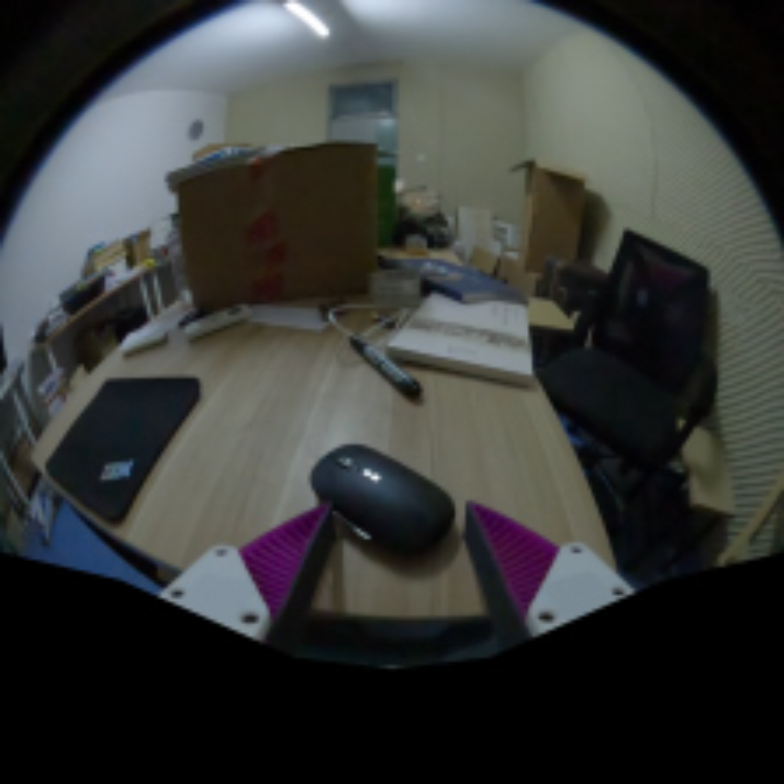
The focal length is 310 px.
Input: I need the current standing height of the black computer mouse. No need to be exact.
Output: I'd say 3 centimetres.
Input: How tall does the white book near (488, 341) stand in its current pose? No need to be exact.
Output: I'd say 2 centimetres.
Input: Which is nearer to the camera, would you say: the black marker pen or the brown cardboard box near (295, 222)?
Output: The closer one is the black marker pen.
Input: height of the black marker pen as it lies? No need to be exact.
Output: I'd say 2 centimetres.
